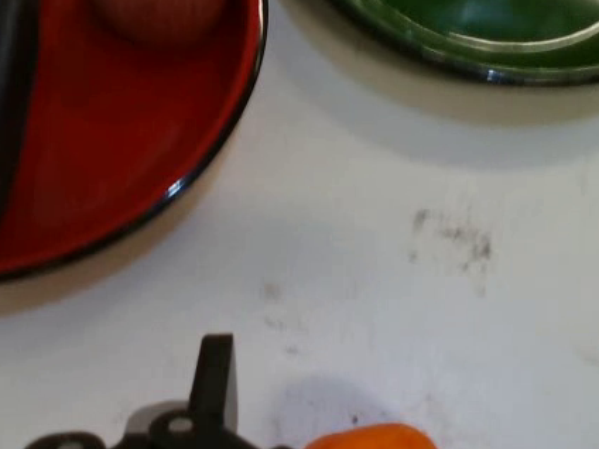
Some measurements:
Say the depth of pixel <379, 315>. Reply in plain English.
The camera depth at pixel <379, 315> is 352 mm.
Estimate depth: pixel <383, 180>. Reply in plain English.
The z-distance from the camera to pixel <383, 180> is 372 mm.
I need the actual distance from pixel <410, 363> to pixel <397, 130>, not the on-screen one. Reply in plain English.
The segment joining pixel <410, 363> and pixel <397, 130> has a length of 104 mm.
i need the depth for pixel <161, 363>
Reply in plain English.
Along the camera's viewing axis, pixel <161, 363> is 342 mm out.
Say the depth of pixel <382, 9>. Reply in plain English.
Seen from the camera, pixel <382, 9> lies at a depth of 387 mm.
Looking at this photo, what's the depth of pixel <410, 363>? Reply in plain English.
Pixel <410, 363> sits 345 mm from the camera.
i need the depth for pixel <284, 237>
Reply in plain English.
The distance from the camera to pixel <284, 237> comes out to 361 mm.
